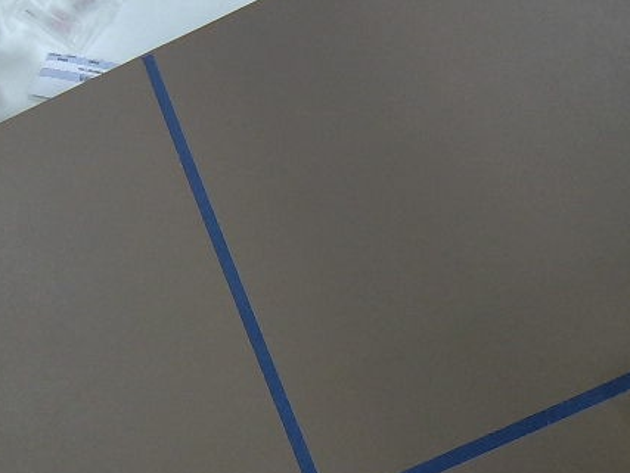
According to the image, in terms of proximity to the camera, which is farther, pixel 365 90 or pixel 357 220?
pixel 365 90

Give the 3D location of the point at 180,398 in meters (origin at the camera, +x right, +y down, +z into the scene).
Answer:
(-0.098, 0.118, 0.493)

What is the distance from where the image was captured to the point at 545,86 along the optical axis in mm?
522

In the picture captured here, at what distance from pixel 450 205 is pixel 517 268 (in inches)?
2.61

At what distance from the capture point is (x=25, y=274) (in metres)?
0.546

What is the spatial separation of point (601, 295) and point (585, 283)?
0.043 feet

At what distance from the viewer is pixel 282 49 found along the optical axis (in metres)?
0.571

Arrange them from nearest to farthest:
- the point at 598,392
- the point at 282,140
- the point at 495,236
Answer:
the point at 598,392 < the point at 495,236 < the point at 282,140

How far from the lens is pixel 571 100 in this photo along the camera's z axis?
51.4cm

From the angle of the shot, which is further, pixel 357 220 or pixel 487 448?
pixel 357 220

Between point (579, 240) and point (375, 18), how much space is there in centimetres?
24.0

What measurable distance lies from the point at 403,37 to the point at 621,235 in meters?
0.226

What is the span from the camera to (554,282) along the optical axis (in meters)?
0.475

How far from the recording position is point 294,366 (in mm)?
487

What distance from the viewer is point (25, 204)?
0.567m

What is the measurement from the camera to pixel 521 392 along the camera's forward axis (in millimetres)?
455

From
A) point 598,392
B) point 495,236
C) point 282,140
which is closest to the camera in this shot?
point 598,392

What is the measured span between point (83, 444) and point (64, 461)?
0.062ft

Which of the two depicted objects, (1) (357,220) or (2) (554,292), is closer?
(2) (554,292)

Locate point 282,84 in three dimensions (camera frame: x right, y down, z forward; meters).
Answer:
(-0.026, -0.122, 0.561)

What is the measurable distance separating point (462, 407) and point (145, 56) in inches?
15.24

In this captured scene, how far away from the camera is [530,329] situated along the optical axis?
46.7cm

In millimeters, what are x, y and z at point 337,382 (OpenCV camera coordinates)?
(16, 103, 478)
